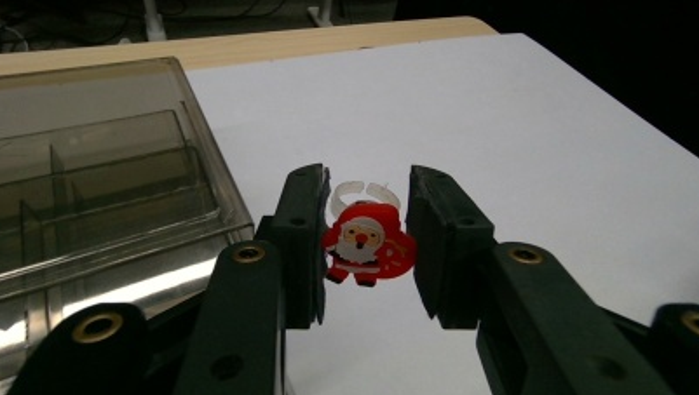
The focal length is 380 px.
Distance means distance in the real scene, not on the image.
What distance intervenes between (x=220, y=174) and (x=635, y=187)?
1.315 feet

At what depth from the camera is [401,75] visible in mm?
436

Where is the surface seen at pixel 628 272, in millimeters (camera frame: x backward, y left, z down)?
(-304, -222, 60)

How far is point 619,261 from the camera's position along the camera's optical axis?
310 millimetres

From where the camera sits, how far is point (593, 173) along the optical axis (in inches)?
14.95

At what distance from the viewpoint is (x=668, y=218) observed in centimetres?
35.5

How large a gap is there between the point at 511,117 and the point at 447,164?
12.7 centimetres

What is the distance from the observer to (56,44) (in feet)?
4.709

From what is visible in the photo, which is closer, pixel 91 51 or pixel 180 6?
pixel 91 51

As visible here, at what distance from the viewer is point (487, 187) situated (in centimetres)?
34.0

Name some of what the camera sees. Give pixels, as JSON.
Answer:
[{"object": "clear plastic band", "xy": [384, 192]}]

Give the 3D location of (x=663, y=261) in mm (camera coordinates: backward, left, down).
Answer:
(-319, -261, 54)

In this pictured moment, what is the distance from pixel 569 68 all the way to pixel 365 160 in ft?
1.228

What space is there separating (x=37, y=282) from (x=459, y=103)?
39.5 cm

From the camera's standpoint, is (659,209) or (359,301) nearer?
(359,301)

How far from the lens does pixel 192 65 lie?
0.404 m

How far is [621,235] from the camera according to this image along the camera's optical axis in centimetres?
33.0

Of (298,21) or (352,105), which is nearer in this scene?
(352,105)
